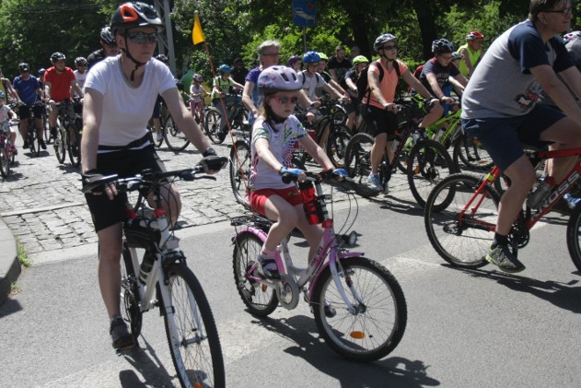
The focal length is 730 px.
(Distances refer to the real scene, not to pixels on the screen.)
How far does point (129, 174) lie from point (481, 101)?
258 cm

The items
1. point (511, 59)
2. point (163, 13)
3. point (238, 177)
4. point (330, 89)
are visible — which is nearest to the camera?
point (511, 59)

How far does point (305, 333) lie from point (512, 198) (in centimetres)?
177

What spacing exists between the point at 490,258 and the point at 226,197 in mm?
4543

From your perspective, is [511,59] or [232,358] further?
[511,59]

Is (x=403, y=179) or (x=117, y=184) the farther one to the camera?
(x=403, y=179)

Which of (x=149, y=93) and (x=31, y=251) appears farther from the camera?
(x=31, y=251)

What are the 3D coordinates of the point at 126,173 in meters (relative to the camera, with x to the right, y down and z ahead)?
(-0.94, -0.12, 4.15)

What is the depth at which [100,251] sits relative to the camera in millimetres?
4067

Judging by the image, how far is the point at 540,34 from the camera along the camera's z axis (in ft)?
16.0

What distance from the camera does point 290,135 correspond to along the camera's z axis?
15.1ft

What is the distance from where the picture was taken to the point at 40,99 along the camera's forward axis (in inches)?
612

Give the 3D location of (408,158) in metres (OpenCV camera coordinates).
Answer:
(1.33, -0.40, 8.23)

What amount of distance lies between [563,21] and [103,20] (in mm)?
47348

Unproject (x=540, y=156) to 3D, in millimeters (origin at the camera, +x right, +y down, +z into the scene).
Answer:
(1778, -270, 5206)

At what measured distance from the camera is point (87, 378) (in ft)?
13.4

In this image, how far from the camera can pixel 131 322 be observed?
4323 millimetres

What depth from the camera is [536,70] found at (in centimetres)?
478

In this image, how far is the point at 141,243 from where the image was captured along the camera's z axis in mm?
3877

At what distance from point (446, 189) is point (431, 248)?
2.41 feet

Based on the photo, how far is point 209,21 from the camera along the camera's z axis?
34.3 metres

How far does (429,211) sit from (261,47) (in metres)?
2.65

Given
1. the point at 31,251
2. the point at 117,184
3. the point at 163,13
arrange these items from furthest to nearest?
the point at 163,13 > the point at 31,251 > the point at 117,184
